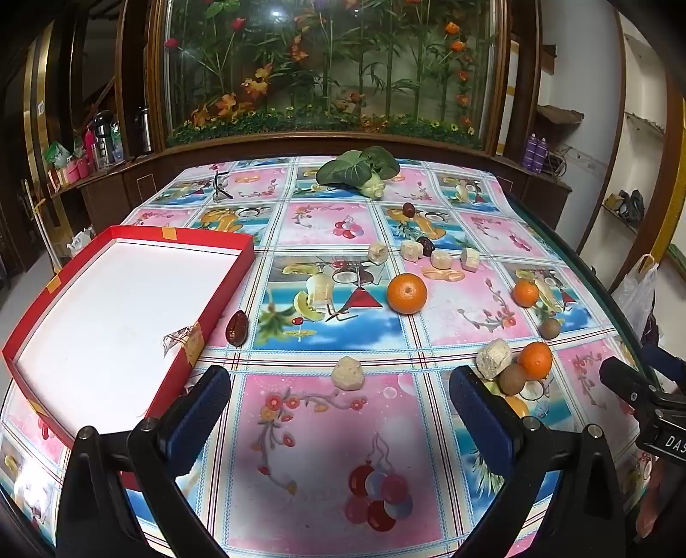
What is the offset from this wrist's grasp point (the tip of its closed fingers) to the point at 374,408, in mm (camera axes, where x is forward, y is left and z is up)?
(29, -23, -42)

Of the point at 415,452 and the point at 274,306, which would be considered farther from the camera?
the point at 274,306

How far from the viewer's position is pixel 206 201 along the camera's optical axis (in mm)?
399

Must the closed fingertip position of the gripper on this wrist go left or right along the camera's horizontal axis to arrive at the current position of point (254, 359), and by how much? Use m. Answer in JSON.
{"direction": "left", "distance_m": 0.063}

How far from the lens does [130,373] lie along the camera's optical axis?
0.491 ft

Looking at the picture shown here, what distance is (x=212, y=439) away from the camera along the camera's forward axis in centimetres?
13.4

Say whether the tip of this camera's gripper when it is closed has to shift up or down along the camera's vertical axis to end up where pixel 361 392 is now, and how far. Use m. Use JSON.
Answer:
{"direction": "down", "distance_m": 0.034}

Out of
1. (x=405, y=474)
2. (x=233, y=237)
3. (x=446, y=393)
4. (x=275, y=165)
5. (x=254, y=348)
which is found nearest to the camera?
(x=405, y=474)

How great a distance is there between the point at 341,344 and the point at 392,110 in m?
1.278

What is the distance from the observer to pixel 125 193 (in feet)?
3.149

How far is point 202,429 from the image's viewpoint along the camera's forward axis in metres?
0.077

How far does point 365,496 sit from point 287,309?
0.516 ft

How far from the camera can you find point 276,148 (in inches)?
41.93

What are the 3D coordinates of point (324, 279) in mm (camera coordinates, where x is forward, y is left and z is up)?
(254, 15, 11)

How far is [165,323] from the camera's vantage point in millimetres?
190

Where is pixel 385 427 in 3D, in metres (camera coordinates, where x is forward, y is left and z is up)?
(0.149, -0.029, -0.086)

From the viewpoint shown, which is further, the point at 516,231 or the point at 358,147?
the point at 358,147

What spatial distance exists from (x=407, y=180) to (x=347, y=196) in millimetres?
146

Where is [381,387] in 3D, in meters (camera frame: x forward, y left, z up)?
(0.172, -0.028, -0.066)

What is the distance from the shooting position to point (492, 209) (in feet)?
1.441

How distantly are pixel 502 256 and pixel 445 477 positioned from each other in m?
0.293

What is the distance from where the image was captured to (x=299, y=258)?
27.9cm

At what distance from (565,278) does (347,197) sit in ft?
1.219

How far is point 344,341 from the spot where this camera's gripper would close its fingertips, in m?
0.070

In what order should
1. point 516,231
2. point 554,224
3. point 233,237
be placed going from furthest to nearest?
point 554,224 > point 516,231 > point 233,237

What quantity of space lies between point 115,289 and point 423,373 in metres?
0.315

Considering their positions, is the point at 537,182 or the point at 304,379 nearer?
the point at 304,379
